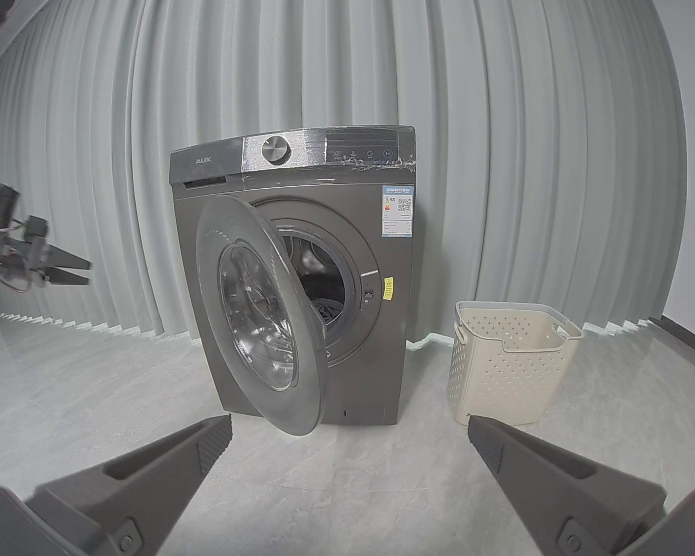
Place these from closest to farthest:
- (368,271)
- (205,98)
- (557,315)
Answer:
(368,271) → (557,315) → (205,98)

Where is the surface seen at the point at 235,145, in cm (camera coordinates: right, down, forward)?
(-24.9, -30.0, 50.8)

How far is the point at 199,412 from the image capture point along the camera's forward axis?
0.76 m

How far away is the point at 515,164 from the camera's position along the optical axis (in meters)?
0.95

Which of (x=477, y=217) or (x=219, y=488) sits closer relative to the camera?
(x=219, y=488)

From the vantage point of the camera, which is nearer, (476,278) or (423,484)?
(423,484)

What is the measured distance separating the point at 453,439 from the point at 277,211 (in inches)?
32.23

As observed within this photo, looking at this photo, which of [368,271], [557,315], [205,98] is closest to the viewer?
[368,271]

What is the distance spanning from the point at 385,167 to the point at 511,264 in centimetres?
92.6

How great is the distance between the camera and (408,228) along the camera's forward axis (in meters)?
0.54

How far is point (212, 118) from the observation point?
95.8cm

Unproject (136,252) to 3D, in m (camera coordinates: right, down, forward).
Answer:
(-1.078, -0.143, 1.069)

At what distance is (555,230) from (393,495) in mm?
1314

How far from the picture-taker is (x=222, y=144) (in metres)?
0.51

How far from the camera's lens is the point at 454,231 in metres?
1.08

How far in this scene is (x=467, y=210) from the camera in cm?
104.4

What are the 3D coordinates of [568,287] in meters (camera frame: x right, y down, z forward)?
(1.178, 0.036, 1.099)

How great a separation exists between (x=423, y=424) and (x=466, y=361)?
0.27 meters

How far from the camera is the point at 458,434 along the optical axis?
67.9 cm

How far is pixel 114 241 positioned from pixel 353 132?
147.2 cm

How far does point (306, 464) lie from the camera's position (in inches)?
23.75

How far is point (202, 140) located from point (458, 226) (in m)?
1.20

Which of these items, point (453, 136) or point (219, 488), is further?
point (453, 136)
